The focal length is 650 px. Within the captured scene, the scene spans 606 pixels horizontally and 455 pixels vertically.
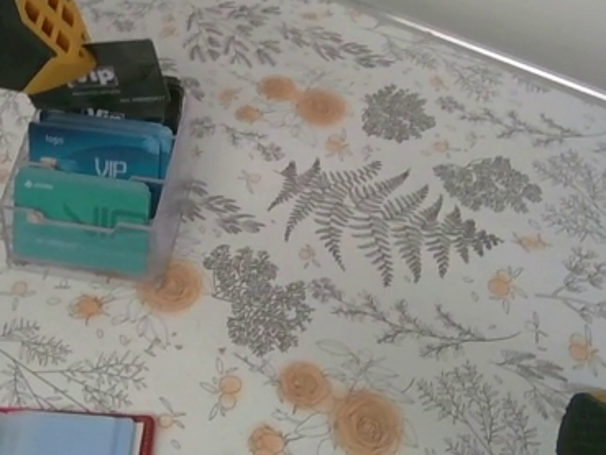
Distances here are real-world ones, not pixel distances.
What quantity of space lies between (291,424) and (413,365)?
0.081m

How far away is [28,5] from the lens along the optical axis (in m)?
0.306

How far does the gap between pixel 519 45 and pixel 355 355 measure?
360 millimetres

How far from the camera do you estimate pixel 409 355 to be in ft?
1.318

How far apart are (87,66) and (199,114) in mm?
170

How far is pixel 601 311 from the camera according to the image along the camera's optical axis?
0.429m

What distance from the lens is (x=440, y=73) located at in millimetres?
550

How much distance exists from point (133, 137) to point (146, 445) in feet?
0.609

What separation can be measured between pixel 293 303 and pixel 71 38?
0.680 feet

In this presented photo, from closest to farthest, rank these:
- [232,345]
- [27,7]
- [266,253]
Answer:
[27,7] → [232,345] → [266,253]

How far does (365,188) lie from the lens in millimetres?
473

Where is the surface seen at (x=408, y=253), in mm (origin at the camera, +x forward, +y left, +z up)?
(443, -69, -17)

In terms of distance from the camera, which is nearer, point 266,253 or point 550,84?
point 266,253

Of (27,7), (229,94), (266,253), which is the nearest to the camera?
(27,7)

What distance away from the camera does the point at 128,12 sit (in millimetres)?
576

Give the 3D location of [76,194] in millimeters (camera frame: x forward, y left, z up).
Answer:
(396, 143, 21)

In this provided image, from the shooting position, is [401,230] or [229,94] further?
[229,94]

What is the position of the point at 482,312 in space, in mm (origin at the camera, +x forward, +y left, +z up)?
(422, -111, -53)

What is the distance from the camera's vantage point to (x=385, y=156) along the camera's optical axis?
491mm

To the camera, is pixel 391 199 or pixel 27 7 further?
pixel 391 199

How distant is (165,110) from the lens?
417 millimetres

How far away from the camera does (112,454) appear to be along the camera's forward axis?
1.133 ft

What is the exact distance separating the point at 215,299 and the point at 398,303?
0.379ft
